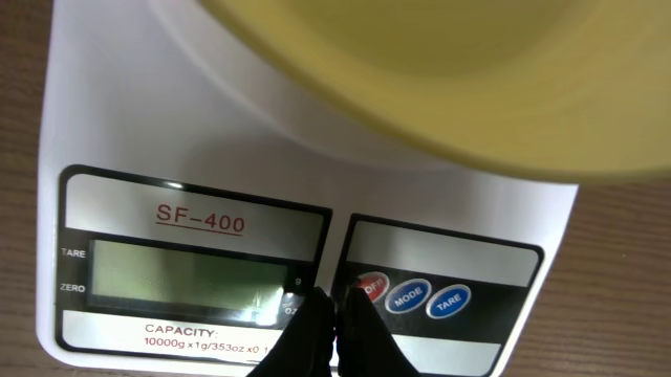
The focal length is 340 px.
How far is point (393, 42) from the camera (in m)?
0.09
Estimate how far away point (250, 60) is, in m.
0.08
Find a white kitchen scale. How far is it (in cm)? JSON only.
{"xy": [210, 157], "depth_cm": 8.5}
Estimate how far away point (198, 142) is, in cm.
8.3
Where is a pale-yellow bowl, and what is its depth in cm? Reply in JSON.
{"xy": [440, 63], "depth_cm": 8.6}
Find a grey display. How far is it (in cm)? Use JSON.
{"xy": [189, 274], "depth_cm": 9.3}
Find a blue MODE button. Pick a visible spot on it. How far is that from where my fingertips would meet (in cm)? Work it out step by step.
Where the fingertips would meet: at (334, 308), depth ≈ 9.5 cm
Blue MODE button: at (408, 295), depth ≈ 10.6 cm
Forward = object depth - fingertip depth = 10.6 - 9.5 = 1.1 cm
Right of the fingertips ≈ 2.3 cm
Down from the fingertips ≈ 0.0 cm
Straight-line distance = √(forward² + right² + down²) = √(1.1² + 2.3² + 0.0²) = 2.5 cm
